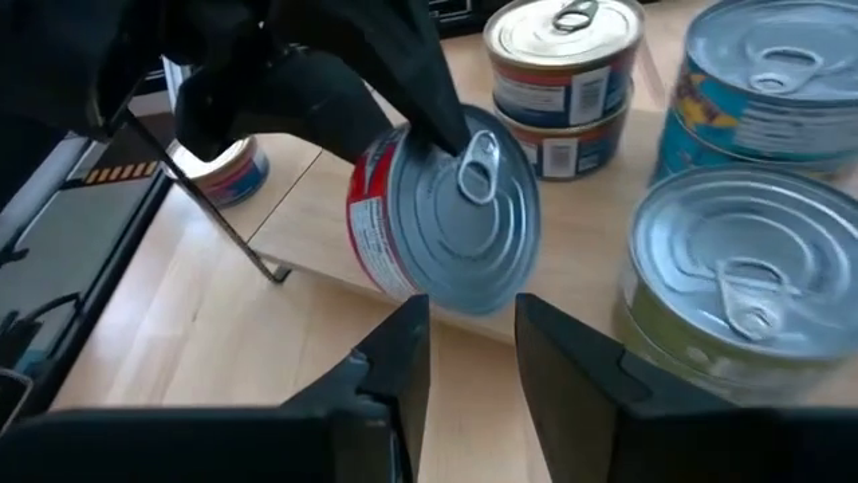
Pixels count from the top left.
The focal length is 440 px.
the gold lid at (546, 34) left/right from fingers: right: 5.4cm
the blue-and-red labelled tin at (561, 59) left/right of gripper: right
the green-labelled can at (740, 289) sideways distance from gripper: right: 10.1cm
the blue-and-red labelled tin at (561, 59) distance to camera: 21.8cm
gripper line to the blue-and-red labelled tin at (561, 59), vertical (wrist cam): up: 6.4cm
Vertical TCP aim correction toward the gold lid at (546, 34) (wrist cam): up
forward fingertip travel left to the green-labelled can at (740, 289): 4.3cm
